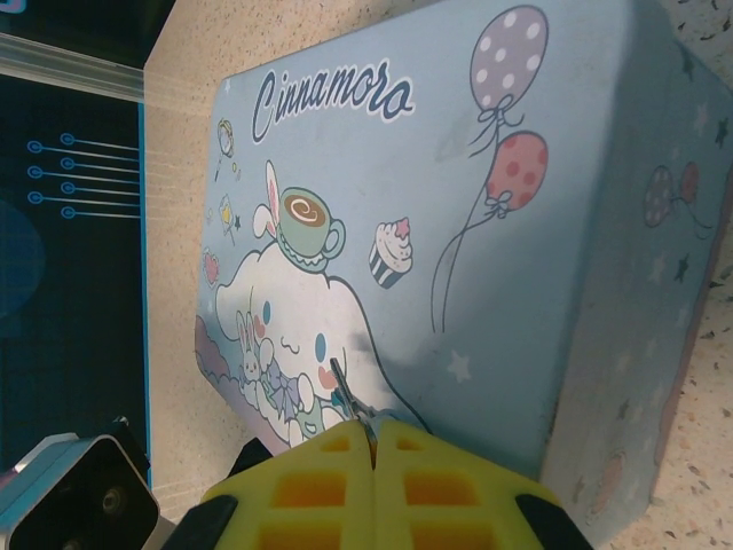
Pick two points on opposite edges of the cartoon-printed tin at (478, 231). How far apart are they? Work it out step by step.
Physical size ~ 17.5 cm
Edge pixels: (209, 159), (703, 293)
Size in pixels = sqrt((703 - 209)**2 + (293 - 159)**2) = 512 px
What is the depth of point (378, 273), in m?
0.10
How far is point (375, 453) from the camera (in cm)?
7.7
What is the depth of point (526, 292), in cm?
7.2
